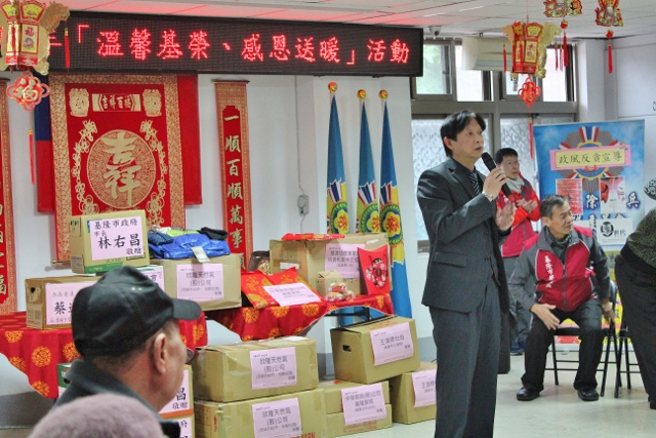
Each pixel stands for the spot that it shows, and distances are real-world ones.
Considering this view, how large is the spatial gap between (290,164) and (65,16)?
7.87ft

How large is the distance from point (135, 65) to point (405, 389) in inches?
92.5

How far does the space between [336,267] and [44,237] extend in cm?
183

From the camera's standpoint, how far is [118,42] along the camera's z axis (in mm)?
5516

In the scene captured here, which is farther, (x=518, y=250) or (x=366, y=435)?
(x=518, y=250)

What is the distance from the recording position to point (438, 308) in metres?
3.84

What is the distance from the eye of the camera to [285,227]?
6.79 m

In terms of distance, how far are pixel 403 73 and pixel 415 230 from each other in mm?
1257

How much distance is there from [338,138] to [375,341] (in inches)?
79.2

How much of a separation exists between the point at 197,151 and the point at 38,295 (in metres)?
2.17

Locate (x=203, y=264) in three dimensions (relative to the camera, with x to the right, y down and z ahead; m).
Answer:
(-0.59, 0.22, 4.71)

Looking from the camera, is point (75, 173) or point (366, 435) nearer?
point (366, 435)

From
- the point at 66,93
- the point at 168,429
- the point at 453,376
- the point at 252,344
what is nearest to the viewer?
the point at 168,429

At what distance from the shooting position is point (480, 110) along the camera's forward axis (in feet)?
25.7

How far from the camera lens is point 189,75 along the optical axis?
6.26 metres

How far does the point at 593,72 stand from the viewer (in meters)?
8.44

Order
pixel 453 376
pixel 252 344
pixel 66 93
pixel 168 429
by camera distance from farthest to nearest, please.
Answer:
1. pixel 66 93
2. pixel 252 344
3. pixel 453 376
4. pixel 168 429

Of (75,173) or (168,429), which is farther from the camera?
(75,173)

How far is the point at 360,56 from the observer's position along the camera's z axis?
6340 millimetres

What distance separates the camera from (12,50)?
14.9ft

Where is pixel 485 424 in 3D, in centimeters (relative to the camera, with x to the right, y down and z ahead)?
(62, 81, 389)

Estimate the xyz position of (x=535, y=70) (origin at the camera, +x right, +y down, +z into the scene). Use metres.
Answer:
(1.25, -0.89, 5.92)

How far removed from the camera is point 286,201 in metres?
6.78
